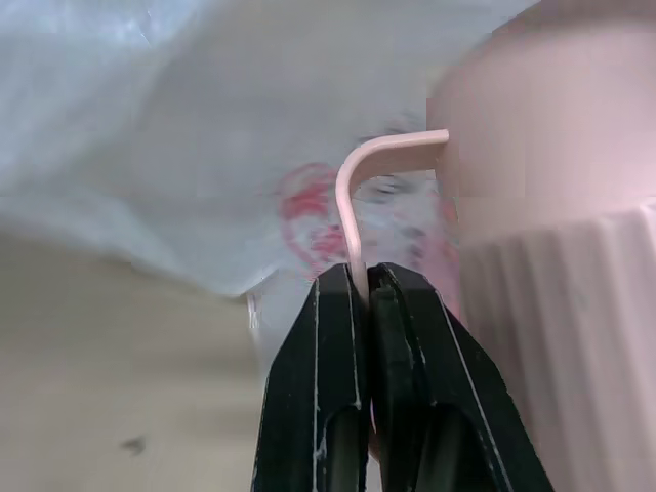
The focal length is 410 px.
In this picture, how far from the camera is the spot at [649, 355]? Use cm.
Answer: About 6.4 centimeters.
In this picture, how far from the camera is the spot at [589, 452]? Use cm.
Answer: About 7.1 centimeters.
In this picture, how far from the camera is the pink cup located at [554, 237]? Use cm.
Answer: About 7.5 centimeters.
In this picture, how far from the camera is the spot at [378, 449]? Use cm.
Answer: About 6.6 centimeters.
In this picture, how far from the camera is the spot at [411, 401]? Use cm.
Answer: About 6.1 centimeters.
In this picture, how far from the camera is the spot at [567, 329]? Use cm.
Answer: About 7.3 centimeters.
